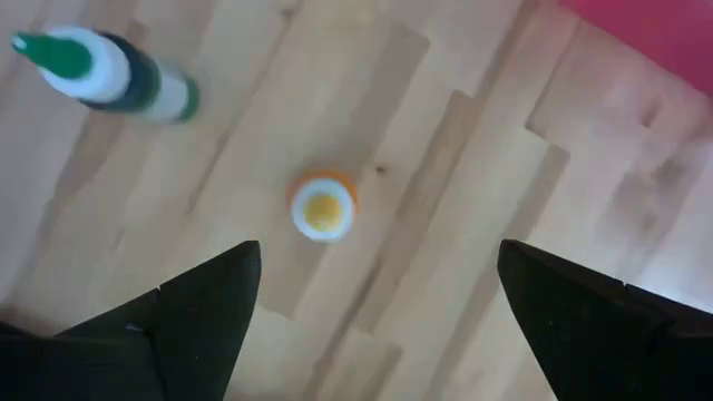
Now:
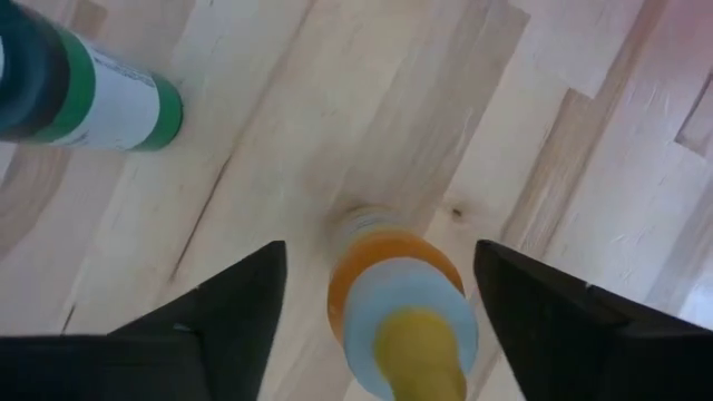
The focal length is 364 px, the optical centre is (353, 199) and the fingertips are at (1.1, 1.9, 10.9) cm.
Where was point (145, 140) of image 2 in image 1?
[178, 117]
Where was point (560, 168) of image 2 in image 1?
[449, 143]
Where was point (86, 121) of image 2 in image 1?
[152, 106]
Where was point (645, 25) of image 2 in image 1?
[506, 48]
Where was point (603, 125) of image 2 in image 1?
[478, 115]
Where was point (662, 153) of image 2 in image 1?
[516, 135]
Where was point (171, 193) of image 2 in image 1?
[190, 151]
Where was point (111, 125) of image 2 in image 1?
[162, 107]
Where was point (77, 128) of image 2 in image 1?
[147, 109]
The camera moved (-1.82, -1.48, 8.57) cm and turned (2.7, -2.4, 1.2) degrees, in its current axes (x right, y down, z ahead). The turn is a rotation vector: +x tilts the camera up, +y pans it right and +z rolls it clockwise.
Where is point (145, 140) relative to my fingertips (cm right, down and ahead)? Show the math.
Match in image 1: (178, 117)
Lens distortion: small
With the camera's turn undone = (178, 117) rotated by (-2.7, 2.4, -1.2) degrees = (196, 140)
Shift in x = 196 - 145 = 51 px
Pixels from centre = 196 - 353 = -157 px
Depth = (focal length · move right - pixels from centre · move ahead) / shift = (364 · (-1.82) - (-157) · 8.57) / 51 = (-662.48 - (-1345.49)) / 51 = 683.01 / 51 = 13.4 cm
Right of the camera = (x - centre x) · depth / focal length = (145 - 353) · 13.4 / 364 = -7.7 cm
Down from the camera = (y - centre y) · depth / focal length = (140 - 199) · 13.4 / 364 = -2.2 cm
From the fingertips = (right, down, depth) - fingertips = (-7.7, -2.2, 13.4) - (1.1, 1.9, 10.9) = (-8.8, -4.1, 2.5) cm
Between the fingers? no
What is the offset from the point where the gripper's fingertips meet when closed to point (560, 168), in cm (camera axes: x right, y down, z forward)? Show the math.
Match in image 1: (449, 143)
Lens distortion: small
With the camera's turn undone = (449, 143) rotated by (-2.7, 2.4, -1.2) degrees = (464, 158)
Shift in x = 464 - 560 = -96 px
Pixels from centre = 464 - 353 = 111 px
Depth = (focal length · move right - pixels from centre · move ahead) / shift = (364 · (-1.82) - 111 · 8.57) / (-96) = (-662.48 - 951.27) / (-96) = -1613.75 / (-96) = 16.8 cm
Right of the camera = (x - centre x) · depth / focal length = (560 - 353) · 16.8 / 364 = 9.6 cm
Down from the camera = (y - centre y) · depth / focal length = (168 - 199) · 16.8 / 364 = -1.4 cm
From the fingertips = (right, down, depth) - fingertips = (9.6, -1.4, 16.8) - (1.1, 1.9, 10.9) = (8.5, -3.3, 5.9) cm
Between the fingers? no
